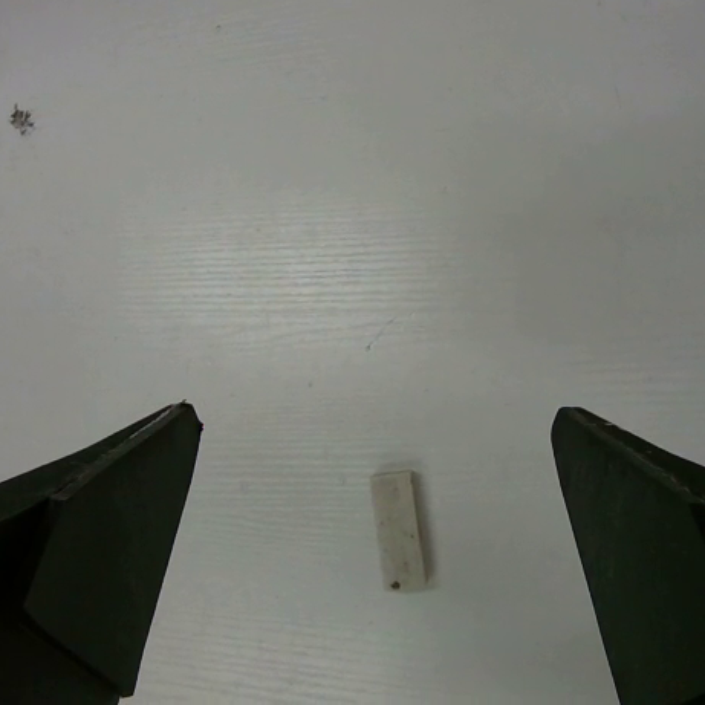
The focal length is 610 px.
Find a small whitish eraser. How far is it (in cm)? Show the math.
Position in the image: (395, 494)
Edge pixels: (391, 473), (406, 590)
Size in pixels = sqrt((406 - 391)^2 + (590 - 473)^2) = 118 px
Actual size ≈ 5.4 cm
Distance from the camera = focal length * actual size / size in pixels = 610 * 5.4 / 118 = 27.9 cm
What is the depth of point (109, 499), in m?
0.103
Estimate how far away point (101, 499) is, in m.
0.101
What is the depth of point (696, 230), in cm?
27.9
